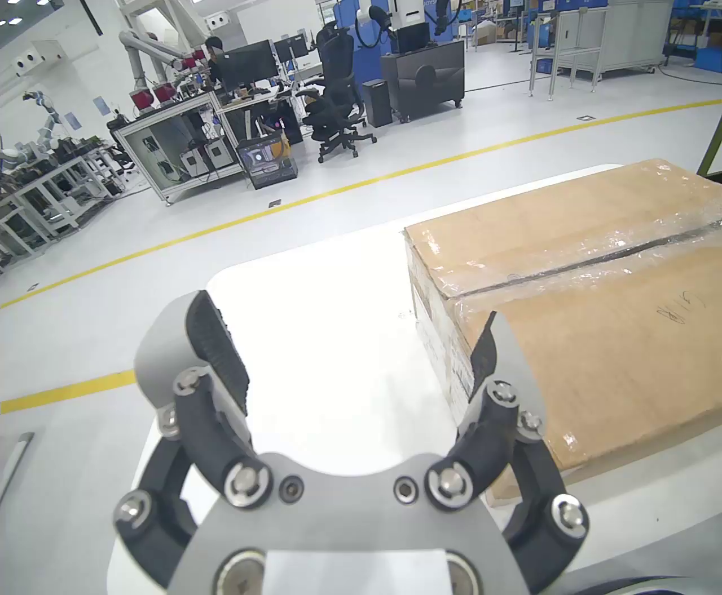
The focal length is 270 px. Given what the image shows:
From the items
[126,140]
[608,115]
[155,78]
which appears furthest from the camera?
[155,78]

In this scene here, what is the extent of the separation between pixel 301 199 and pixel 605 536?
2.529 metres

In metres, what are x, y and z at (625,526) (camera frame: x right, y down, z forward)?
(0.236, 0.194, 0.200)

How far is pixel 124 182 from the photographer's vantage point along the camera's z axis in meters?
4.722

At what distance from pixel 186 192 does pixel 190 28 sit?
6.736 feet

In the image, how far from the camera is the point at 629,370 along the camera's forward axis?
0.462 ft

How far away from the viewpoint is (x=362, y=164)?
2.651 metres

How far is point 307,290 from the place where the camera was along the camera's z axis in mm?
516

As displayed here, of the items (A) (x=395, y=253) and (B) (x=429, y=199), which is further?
(B) (x=429, y=199)

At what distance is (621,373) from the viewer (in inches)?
5.55

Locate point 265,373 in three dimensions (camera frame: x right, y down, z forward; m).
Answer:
(-0.128, 0.109, 0.405)

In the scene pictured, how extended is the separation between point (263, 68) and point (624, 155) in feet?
11.988

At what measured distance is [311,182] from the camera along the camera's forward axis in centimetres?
261.6

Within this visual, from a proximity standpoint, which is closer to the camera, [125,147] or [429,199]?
[429,199]

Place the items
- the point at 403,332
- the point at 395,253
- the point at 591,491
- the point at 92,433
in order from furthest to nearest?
the point at 92,433 > the point at 395,253 > the point at 403,332 > the point at 591,491

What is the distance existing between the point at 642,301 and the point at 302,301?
1.428 ft

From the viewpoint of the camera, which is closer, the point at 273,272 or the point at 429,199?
the point at 273,272

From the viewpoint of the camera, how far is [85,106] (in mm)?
3945

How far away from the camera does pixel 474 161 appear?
2.148m

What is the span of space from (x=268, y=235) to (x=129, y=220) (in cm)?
239.2

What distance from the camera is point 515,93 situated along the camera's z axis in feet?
10.610

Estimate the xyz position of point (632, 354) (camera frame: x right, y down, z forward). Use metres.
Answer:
(0.163, 0.031, 0.145)

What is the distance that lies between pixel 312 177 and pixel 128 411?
7.836ft
